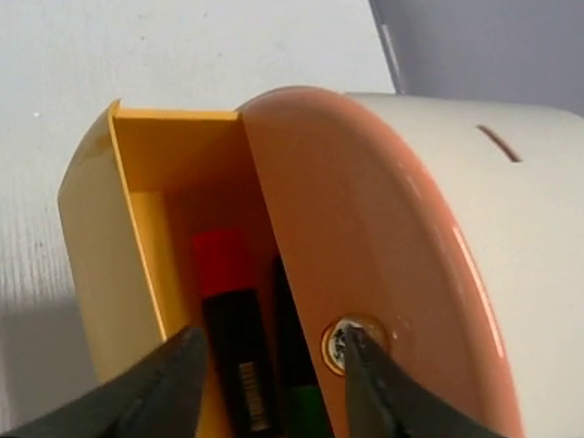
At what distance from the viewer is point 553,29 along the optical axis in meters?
0.502

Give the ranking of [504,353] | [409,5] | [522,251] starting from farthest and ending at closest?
[409,5] → [522,251] → [504,353]

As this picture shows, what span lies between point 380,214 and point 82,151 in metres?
0.124

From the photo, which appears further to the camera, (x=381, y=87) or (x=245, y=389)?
(x=381, y=87)

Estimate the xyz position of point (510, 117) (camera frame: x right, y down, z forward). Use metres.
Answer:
(0.096, -0.044, 0.260)

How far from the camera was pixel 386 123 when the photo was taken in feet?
0.661

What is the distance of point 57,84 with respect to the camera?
16.02 inches

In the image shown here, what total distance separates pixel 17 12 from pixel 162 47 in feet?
0.339

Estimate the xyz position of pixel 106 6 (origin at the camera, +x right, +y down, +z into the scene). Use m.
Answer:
(-0.139, -0.158, 0.454)

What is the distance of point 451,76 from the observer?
1.931 feet

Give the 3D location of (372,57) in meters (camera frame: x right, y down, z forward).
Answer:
(0.081, -0.161, 0.606)

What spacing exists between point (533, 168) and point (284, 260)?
102mm

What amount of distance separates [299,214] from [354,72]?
390 millimetres

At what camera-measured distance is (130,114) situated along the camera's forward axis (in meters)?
0.224

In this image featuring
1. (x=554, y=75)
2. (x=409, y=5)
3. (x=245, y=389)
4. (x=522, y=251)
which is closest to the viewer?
(x=522, y=251)

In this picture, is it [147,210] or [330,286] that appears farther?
[147,210]

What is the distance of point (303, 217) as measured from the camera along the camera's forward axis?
0.726ft

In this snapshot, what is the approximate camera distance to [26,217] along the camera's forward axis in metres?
0.361

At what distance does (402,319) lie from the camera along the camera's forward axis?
0.187 metres

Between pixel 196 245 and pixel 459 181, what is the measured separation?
14.6 cm

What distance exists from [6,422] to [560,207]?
0.297m

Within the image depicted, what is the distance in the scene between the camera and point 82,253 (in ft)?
0.809

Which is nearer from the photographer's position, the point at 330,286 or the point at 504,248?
the point at 504,248
